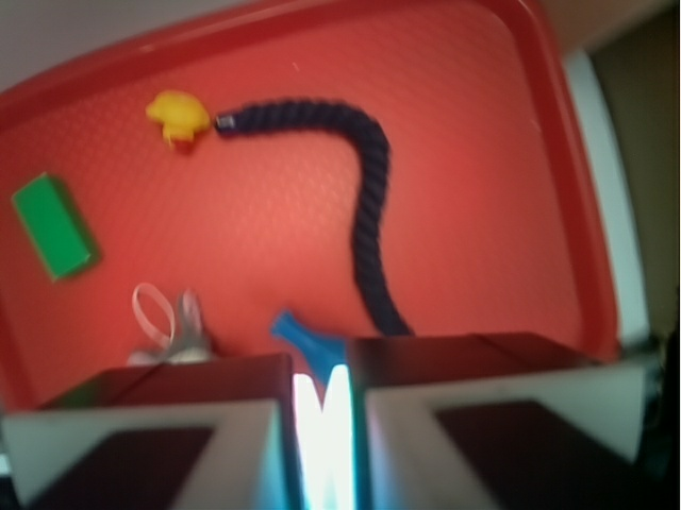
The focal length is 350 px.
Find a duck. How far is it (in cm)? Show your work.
Location: (178, 114)
Endpoints: (162, 127), (198, 101)
Apparent size = √((198 - 162)² + (127 - 101)²) = 44 px
Real size ≈ 2.6 cm
Distance from the camera = focal length · real size / apparent size = 350 · 2.6 / 44 = 20.7 cm
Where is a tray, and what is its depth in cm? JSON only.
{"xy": [500, 191], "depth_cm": 22.2}
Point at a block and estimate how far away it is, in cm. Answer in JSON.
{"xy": [51, 227], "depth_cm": 20.6}
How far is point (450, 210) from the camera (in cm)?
22.2
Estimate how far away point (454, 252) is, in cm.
22.4
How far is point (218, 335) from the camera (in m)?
0.222
